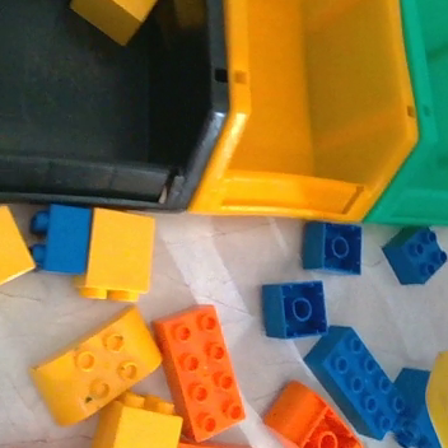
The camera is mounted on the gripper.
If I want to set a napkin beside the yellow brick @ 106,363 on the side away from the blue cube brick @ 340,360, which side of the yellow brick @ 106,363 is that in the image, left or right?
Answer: left
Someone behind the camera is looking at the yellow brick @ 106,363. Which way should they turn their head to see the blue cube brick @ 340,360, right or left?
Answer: right
